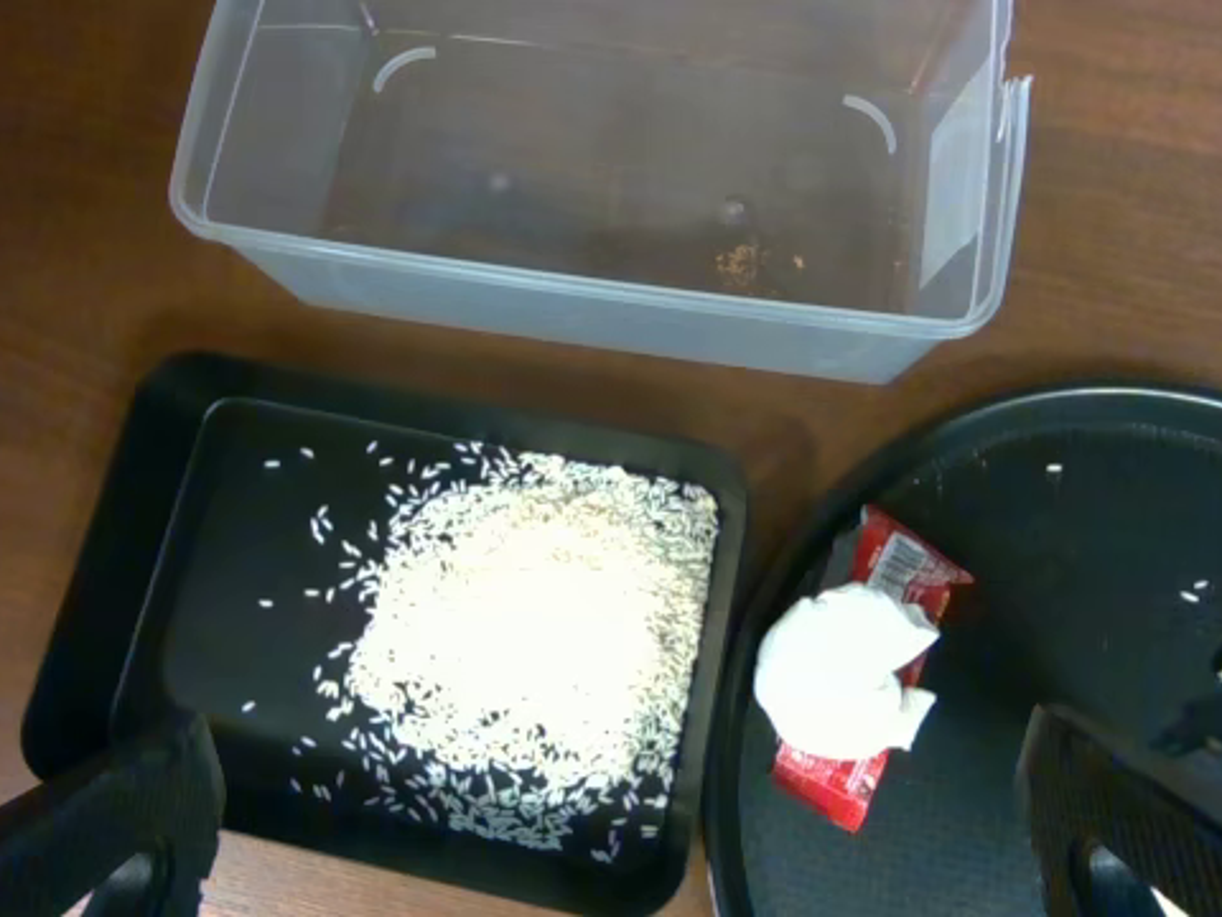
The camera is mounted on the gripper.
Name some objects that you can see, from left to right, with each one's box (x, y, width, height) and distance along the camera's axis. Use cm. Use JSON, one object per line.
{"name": "black rectangular tray", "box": [23, 354, 723, 560], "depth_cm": 37.7}
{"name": "clear plastic container", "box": [171, 0, 858, 382], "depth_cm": 41.4}
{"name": "crumpled white tissue", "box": [754, 583, 185, 176], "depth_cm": 32.5}
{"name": "red wrapper", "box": [774, 504, 199, 329], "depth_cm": 35.1}

